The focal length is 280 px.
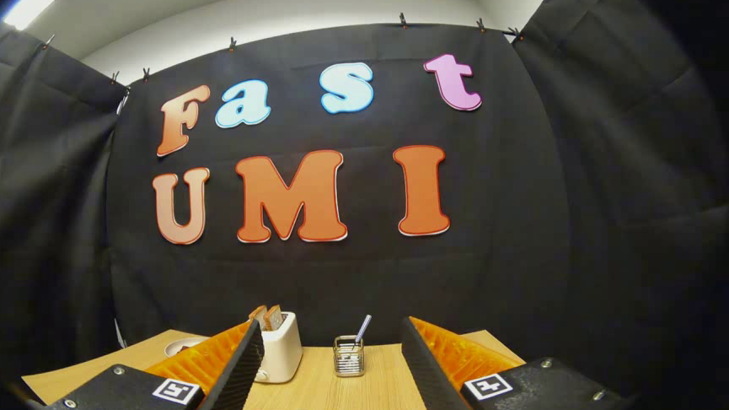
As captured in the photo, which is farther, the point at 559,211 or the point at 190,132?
the point at 190,132

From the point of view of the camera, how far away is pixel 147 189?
0.791 meters

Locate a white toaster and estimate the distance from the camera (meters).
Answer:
[279, 346], 0.466 meters

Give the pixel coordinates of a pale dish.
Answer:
(180, 345)

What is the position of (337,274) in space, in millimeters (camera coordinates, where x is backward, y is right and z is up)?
(-712, -69, -212)

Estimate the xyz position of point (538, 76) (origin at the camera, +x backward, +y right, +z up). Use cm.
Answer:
(-77.2, 67.6, 54.7)

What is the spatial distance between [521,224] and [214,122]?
41.05 inches

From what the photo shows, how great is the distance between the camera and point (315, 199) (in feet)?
2.388

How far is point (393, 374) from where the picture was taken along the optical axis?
1.644ft

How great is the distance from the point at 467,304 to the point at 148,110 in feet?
4.869

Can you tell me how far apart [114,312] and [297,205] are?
0.969 metres

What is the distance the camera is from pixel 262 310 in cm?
57.0

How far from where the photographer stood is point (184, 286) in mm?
734

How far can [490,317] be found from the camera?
2.277 ft

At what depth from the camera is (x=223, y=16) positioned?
4.002 ft

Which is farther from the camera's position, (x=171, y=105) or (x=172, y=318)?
(x=171, y=105)

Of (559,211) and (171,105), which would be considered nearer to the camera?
(559,211)

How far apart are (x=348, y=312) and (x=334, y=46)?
0.998 metres

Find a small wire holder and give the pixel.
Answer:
(348, 356)

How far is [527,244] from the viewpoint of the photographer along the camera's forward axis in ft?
2.303
